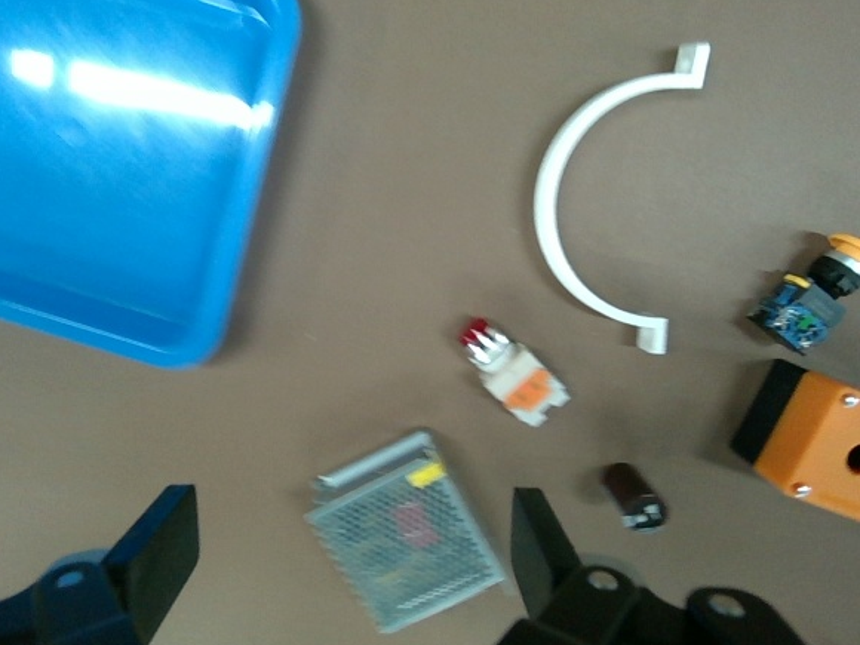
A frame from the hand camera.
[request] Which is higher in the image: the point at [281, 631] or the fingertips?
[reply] the fingertips
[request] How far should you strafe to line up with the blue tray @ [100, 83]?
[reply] left by 182 mm
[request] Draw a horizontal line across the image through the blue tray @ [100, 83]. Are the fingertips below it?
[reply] yes
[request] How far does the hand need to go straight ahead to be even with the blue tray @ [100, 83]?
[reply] 230 mm
